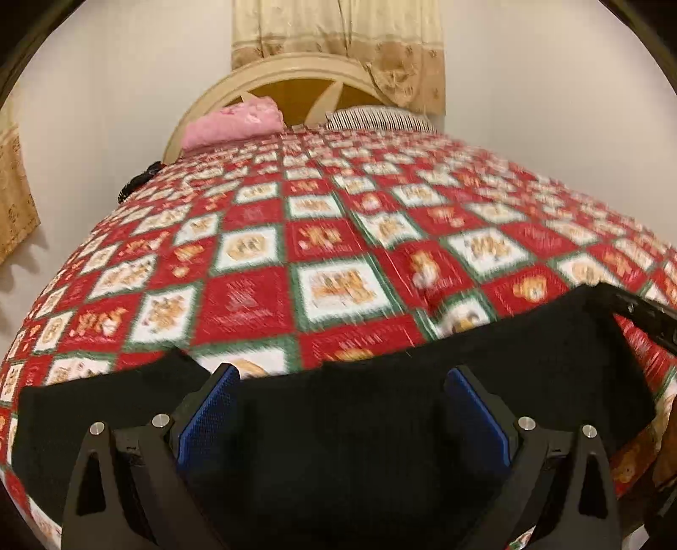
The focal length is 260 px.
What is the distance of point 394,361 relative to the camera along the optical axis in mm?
167

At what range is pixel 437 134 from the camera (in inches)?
45.11

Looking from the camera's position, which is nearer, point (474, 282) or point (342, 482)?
point (342, 482)

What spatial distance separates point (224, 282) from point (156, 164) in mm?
1789

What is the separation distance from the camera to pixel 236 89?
1192 millimetres

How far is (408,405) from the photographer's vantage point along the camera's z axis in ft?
0.462

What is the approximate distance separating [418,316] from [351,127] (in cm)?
137.2

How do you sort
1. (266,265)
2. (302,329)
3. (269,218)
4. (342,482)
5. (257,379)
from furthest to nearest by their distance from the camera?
(269,218), (266,265), (302,329), (257,379), (342,482)

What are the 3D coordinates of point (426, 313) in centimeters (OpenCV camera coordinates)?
(7.3, 1.8, 21.5)

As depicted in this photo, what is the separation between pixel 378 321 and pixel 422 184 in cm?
35.0

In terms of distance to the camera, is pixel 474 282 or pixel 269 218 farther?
pixel 269 218

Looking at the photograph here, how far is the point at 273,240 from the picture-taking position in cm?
30.9

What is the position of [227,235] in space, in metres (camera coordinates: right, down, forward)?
(-0.153, -0.076, 0.324)

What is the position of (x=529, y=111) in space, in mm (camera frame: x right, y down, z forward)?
(1263, -1209, 1074)

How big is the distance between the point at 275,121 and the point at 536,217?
1306 mm

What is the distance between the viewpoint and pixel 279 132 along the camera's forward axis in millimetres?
1144

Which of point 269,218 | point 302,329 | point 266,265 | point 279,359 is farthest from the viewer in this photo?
point 269,218

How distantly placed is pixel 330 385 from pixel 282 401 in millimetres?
32

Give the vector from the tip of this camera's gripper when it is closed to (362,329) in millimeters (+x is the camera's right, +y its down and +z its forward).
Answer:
(17, -5, 72)

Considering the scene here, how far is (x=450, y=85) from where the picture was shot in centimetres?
133.8

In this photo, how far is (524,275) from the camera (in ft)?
0.679

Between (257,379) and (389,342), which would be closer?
(257,379)

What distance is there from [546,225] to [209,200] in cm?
58.2

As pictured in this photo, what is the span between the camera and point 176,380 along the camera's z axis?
0.145 m

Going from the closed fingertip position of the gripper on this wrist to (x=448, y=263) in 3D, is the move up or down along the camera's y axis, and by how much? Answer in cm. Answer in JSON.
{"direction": "up", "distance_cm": 6.4}

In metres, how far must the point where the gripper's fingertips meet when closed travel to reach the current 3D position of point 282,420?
0.055

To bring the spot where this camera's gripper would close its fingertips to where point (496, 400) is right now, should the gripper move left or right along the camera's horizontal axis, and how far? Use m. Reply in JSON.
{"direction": "right", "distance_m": 0.059}
